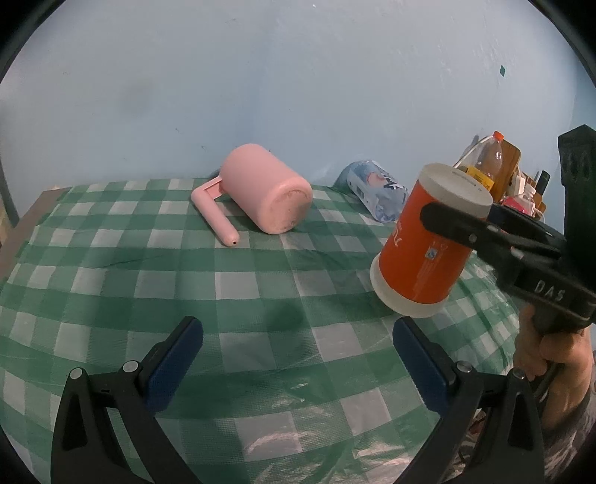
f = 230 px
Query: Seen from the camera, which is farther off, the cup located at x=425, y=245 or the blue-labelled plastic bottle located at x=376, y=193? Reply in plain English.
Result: Checking the cup located at x=425, y=245 against the blue-labelled plastic bottle located at x=376, y=193, the farther from the camera turns out to be the blue-labelled plastic bottle.
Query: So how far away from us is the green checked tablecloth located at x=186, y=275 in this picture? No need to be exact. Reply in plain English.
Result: Judging by eye, the green checked tablecloth located at x=186, y=275 is 18 centimeters from the camera.
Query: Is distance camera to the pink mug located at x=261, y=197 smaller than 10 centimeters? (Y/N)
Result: N
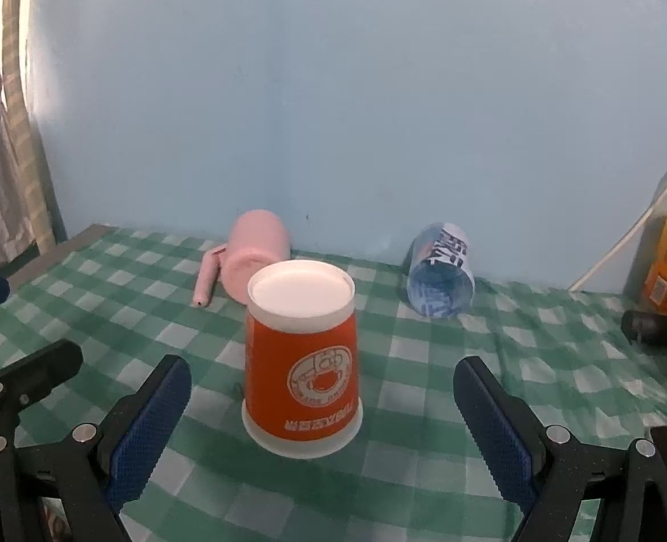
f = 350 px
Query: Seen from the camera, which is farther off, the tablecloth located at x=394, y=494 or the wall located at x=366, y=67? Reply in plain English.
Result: Checking the tablecloth located at x=394, y=494 against the wall located at x=366, y=67, the farther from the camera turns out to be the wall.
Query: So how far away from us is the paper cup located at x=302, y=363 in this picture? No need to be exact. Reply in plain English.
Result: Judging by eye, the paper cup located at x=302, y=363 is 18 centimeters from the camera.
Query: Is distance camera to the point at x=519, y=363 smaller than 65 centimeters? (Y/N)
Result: Y
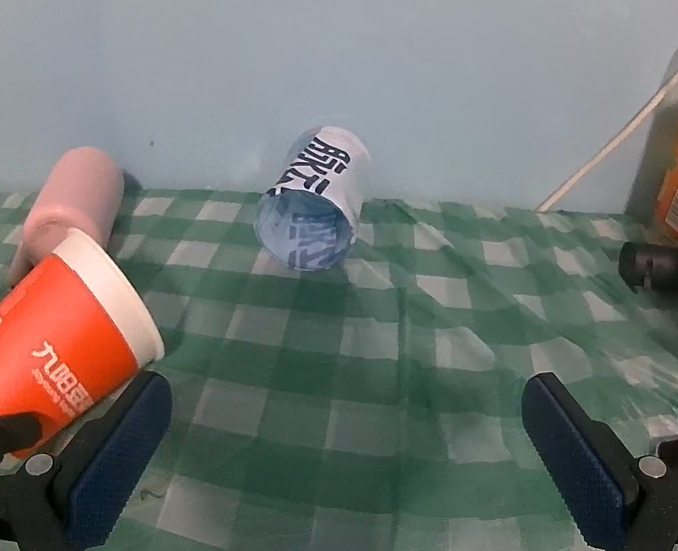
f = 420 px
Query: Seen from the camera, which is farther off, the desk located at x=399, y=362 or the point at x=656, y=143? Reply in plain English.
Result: Checking the desk located at x=399, y=362 against the point at x=656, y=143, the farther from the camera turns out to be the point at x=656, y=143.
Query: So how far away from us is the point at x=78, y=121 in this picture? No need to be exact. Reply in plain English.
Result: Judging by eye, the point at x=78, y=121 is 34 centimeters from the camera.
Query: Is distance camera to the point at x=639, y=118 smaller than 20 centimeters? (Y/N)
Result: N
